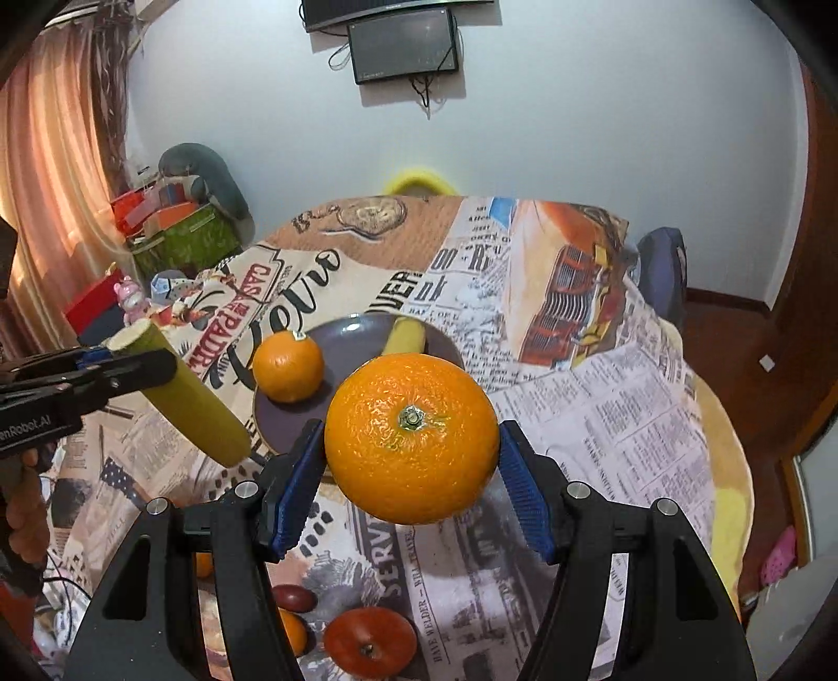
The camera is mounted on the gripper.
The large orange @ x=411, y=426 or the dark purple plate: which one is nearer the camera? The large orange.
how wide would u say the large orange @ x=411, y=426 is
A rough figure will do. Approximately 58 mm.
